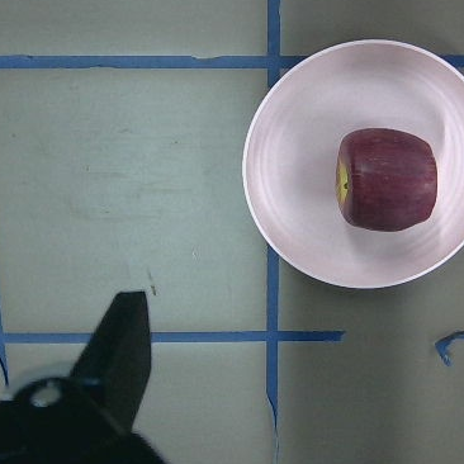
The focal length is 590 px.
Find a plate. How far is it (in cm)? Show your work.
Location: (299, 213)
Edge pixels: (370, 39), (370, 288)
Span in the image = 288 - 39 = 249 px
Real span: about 19.7 cm
Depth = focal length * real span / span in the image = 590 * 19.7 / 249 = 46.7 cm
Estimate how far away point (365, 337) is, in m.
0.522
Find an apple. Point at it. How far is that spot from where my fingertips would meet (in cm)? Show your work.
Where the fingertips would meet: at (325, 305), depth: about 15.9 cm
Apple: at (386, 178), depth: about 40.3 cm
Ahead = object depth - fingertip depth = 40.3 - 15.9 = 24.4 cm
Right of the fingertips: about 5.9 cm
Down from the fingertips: about -2.7 cm
Distance = sqrt(ahead^2 + right^2 + down^2) = sqrt(24.4^2 + 5.9^2 + (-2.7)^2) = 25.2 cm
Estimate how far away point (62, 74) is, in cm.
46.4
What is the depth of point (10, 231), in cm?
49.4
